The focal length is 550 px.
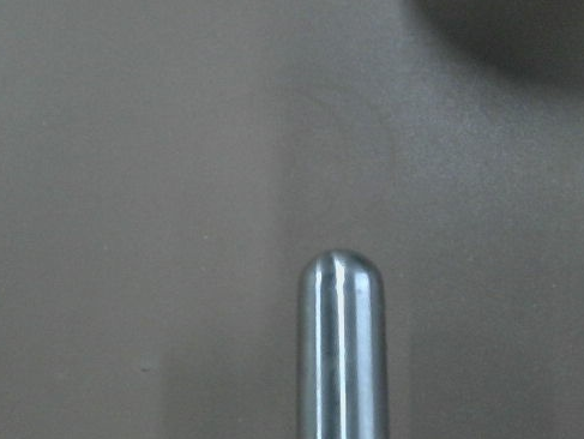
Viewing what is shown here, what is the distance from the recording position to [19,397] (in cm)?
20.4

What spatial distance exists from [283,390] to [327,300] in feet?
0.237

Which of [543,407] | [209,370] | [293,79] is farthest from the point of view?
[293,79]

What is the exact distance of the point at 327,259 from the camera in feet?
0.418

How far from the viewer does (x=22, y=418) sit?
0.201m

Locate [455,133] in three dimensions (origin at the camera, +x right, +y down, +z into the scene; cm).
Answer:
(5.6, -2.9, 19.1)

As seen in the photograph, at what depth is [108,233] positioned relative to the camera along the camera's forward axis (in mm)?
212

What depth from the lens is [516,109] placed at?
0.616 feet

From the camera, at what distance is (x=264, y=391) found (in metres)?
0.183

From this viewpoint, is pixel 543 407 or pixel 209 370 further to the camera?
pixel 209 370

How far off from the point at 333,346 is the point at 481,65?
0.412ft

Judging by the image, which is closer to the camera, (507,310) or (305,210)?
(507,310)

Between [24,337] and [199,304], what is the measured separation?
2.80 inches

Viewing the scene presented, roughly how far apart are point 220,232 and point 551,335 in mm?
115

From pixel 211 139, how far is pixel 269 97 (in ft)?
0.088

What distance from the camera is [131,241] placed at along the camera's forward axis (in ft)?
0.685

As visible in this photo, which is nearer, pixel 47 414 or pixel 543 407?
pixel 543 407

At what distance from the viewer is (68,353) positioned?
20.3 cm

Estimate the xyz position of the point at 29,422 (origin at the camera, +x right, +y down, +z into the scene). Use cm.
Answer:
(-9.6, 7.4, 20.0)

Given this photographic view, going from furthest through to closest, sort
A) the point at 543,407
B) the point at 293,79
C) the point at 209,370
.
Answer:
the point at 293,79, the point at 209,370, the point at 543,407

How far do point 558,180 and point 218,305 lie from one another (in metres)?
0.121

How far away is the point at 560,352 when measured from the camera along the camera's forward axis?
16.6cm

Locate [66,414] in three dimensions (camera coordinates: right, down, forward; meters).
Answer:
(-0.081, 0.070, 0.198)
